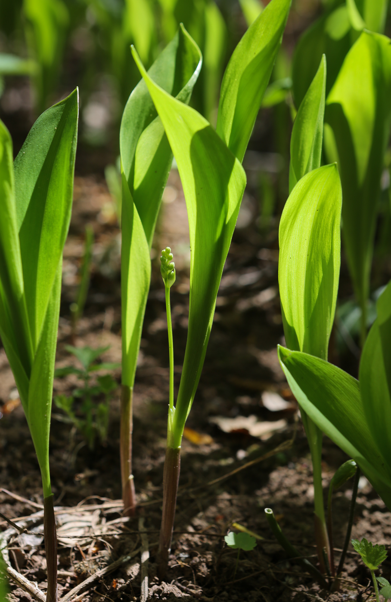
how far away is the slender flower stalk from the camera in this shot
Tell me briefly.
Estimated at 238 mm.
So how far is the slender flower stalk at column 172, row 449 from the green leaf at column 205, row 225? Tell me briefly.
I'd say 84 mm.
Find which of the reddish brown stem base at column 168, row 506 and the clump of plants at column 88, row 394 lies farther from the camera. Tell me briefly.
The clump of plants.
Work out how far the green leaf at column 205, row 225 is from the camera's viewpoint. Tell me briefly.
Close to 216 mm.
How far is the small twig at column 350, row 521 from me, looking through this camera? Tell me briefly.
Looks like 240 mm.
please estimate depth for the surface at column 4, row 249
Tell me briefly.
About 200 mm from the camera.
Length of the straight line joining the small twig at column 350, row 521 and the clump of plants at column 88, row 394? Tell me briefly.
I get 136 mm.
